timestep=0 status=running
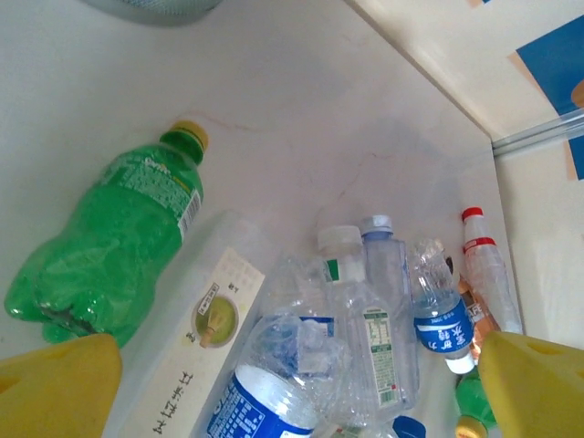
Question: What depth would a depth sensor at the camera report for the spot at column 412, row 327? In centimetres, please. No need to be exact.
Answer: 34

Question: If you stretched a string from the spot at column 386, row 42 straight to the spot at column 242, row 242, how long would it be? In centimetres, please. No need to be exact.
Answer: 49

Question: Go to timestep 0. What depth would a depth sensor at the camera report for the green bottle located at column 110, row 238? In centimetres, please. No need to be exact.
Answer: 17

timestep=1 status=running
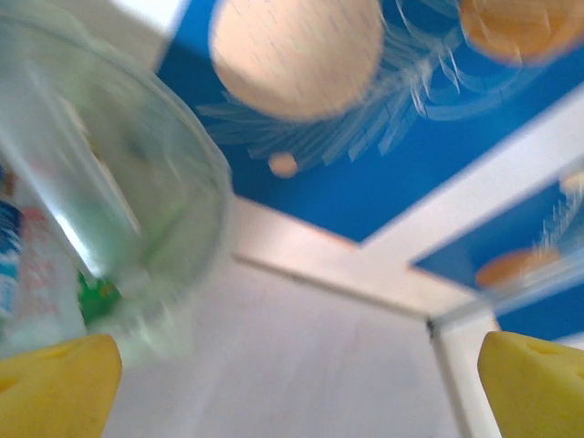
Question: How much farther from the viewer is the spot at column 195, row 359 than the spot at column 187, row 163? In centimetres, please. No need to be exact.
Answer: 19

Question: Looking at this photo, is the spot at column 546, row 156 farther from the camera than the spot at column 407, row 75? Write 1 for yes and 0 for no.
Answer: 1

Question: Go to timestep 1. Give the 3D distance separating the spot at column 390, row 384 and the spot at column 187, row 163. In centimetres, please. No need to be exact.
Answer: 60

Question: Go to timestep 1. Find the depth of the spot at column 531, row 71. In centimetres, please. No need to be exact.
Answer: 39

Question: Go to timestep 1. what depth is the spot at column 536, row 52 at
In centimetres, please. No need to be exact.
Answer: 38

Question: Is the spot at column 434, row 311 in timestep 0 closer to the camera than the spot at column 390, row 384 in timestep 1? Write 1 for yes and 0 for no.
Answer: 1

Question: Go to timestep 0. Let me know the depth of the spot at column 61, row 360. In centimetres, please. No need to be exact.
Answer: 8

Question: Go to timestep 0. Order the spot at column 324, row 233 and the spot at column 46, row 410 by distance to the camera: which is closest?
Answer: spot at column 46, row 410

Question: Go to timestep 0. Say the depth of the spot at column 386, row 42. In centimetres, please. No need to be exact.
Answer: 57

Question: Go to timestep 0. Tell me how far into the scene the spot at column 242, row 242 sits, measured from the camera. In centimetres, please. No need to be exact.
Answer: 23

